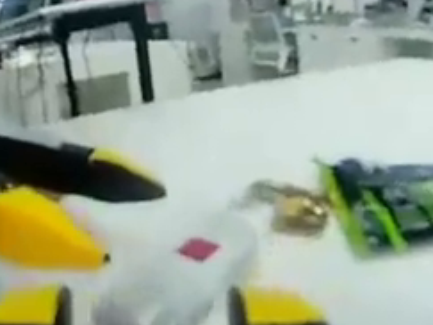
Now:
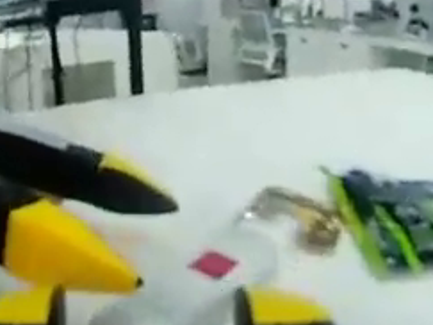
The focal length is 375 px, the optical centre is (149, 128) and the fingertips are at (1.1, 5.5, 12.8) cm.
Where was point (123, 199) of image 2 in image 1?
[114, 188]
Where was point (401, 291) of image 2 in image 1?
[384, 270]
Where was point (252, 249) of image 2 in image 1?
[234, 233]
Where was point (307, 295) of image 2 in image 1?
[301, 294]
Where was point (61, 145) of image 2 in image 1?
[55, 144]
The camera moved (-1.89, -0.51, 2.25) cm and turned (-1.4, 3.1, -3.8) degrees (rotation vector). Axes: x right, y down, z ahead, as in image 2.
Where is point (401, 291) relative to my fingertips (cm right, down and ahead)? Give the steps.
In image 1: (384, 270)
Lens distortion: too large to triangulate
Depth ≈ 14.8 cm
Right of the camera ≈ 13.1 cm
Down from the camera ≈ 8.5 cm
Offset = (right, down, depth) − fingertips = (13.1, 8.5, 14.8) − (1.1, 5.5, 12.8) = (12.0, 3.0, 2.0) cm
Is that point where the fingertips would close? no
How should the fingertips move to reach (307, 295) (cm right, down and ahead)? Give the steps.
In image 1: (301, 294)
Lens distortion: too large to triangulate
Depth ≈ 16.0 cm
Right of the camera ≈ 7.8 cm
Down from the camera ≈ 8.2 cm
Offset = (right, down, depth) − fingertips = (7.8, 8.2, 16.0) − (1.1, 5.5, 12.8) = (6.7, 2.7, 3.2) cm
Is that point where the fingertips would close? no
